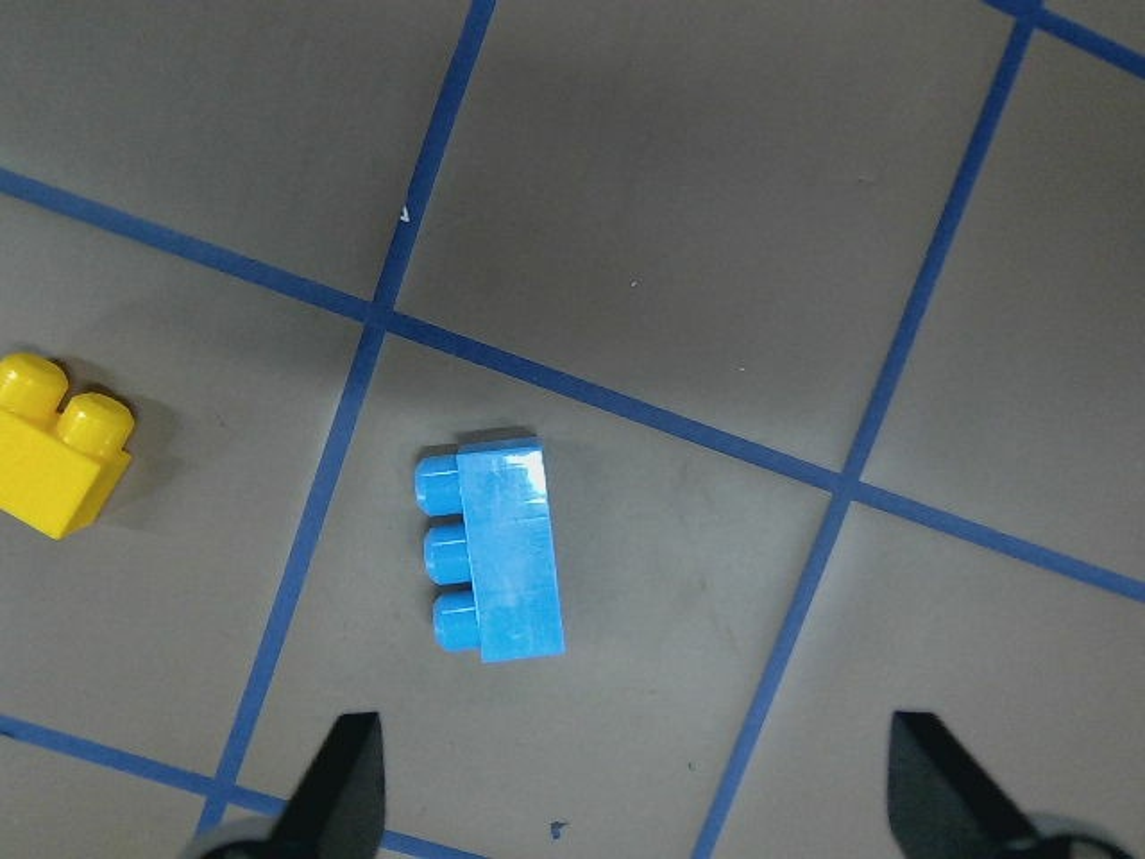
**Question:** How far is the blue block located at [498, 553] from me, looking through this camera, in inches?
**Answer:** 14.4 inches

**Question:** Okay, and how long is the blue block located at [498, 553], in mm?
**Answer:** 97 millimetres

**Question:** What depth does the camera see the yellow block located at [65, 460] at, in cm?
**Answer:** 34.6 centimetres

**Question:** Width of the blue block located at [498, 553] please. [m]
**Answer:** 0.057 metres

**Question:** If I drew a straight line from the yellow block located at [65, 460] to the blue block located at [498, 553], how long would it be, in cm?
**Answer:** 18.5 centimetres

